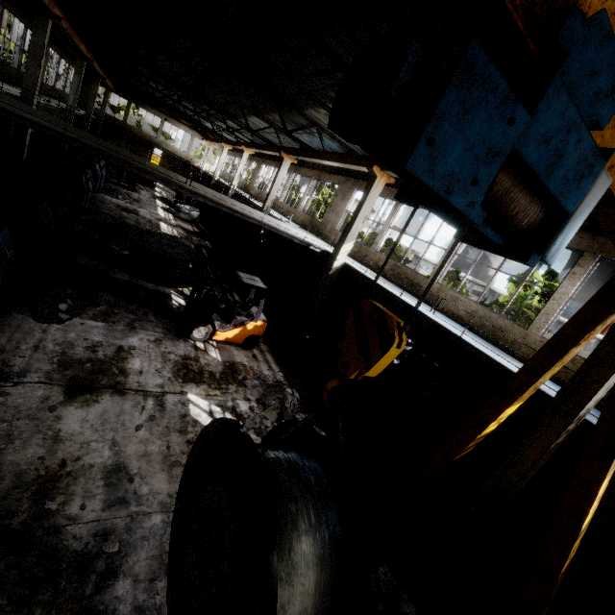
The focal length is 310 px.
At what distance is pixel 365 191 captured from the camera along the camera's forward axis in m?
12.2

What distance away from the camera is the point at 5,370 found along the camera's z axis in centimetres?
595

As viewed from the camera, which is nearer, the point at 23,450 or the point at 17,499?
the point at 17,499

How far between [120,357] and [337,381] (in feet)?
23.8

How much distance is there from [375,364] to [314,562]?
158 centimetres

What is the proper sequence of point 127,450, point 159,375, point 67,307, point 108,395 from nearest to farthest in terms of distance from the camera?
point 127,450 → point 108,395 → point 159,375 → point 67,307

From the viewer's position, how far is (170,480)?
5461mm

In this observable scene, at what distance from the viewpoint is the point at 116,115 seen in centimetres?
4381

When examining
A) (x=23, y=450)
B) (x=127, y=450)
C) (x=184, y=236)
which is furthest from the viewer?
(x=184, y=236)

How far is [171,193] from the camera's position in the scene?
37469 mm

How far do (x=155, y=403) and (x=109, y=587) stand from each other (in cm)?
345

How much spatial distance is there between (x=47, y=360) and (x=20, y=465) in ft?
8.66

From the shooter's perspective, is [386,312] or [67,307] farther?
[67,307]

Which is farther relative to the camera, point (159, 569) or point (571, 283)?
point (571, 283)

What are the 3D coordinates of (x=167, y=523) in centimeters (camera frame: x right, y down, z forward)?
(-220, 339, 484)

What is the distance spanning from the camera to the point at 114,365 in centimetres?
737

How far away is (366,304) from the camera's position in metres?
2.30

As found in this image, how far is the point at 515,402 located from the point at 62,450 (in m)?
7.84

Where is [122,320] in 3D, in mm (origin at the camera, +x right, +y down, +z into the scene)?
(-5517, 387, 9172)

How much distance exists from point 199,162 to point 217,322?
145 feet

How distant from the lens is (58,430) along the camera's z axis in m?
5.36

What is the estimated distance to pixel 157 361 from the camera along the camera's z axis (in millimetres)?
8195

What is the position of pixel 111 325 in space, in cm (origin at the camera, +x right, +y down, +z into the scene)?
(-555, 50, 873)
